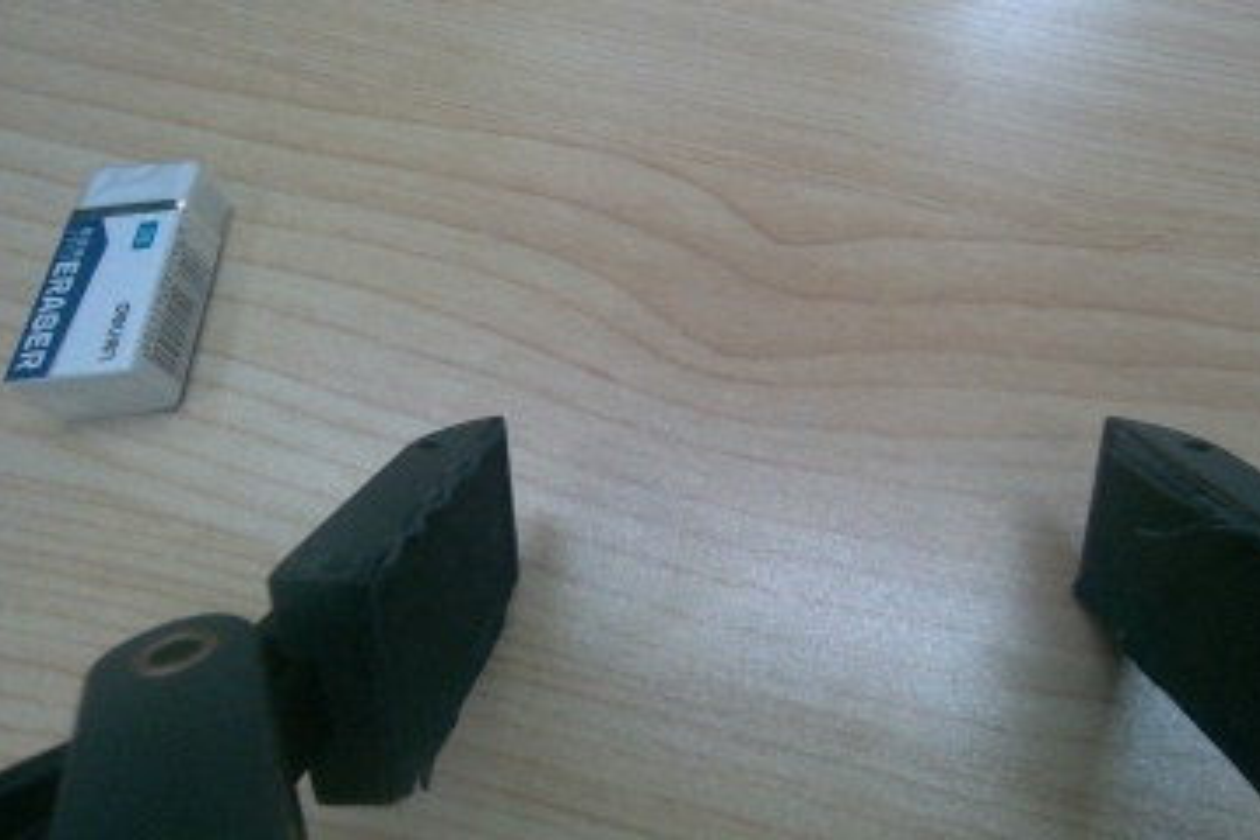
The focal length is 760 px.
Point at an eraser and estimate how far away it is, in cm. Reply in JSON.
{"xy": [113, 288], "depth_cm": 11.3}
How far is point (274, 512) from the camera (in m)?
0.11
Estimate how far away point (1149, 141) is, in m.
0.14
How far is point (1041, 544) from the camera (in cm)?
10.6
